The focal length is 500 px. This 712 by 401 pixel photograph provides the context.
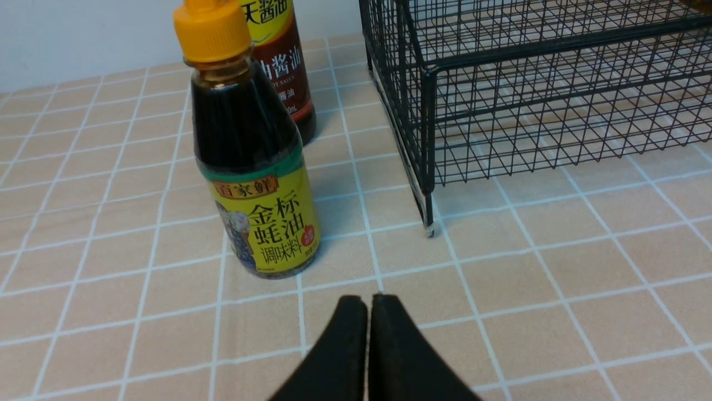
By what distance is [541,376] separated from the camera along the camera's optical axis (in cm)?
24.9

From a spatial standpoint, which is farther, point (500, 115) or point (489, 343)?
point (500, 115)

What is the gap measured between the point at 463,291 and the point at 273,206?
0.389 feet

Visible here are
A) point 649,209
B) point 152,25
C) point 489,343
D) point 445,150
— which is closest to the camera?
point 489,343

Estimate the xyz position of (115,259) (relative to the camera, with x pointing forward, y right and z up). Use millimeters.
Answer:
(331, -159, -35)

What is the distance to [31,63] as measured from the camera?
515 millimetres

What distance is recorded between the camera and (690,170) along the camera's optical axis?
34.9cm

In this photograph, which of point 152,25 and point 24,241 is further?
point 152,25

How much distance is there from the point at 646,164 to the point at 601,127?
0.161 feet

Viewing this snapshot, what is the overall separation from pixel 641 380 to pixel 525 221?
11.4cm

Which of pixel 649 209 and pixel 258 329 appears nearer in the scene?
pixel 258 329

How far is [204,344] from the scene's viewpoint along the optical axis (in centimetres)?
27.7

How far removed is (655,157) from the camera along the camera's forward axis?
1.189 feet

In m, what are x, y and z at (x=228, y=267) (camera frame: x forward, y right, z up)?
(0.317, -0.082, -0.038)

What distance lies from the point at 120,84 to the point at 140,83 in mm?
23

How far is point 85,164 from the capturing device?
41.5 cm

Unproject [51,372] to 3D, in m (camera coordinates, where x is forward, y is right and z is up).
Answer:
(0.272, -0.166, -0.090)

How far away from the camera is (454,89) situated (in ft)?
1.469

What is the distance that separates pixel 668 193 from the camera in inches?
13.17

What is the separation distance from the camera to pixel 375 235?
1.074ft

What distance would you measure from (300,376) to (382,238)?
24.5 centimetres

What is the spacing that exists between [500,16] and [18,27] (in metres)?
0.486

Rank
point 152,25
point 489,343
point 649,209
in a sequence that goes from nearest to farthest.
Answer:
point 489,343 < point 649,209 < point 152,25
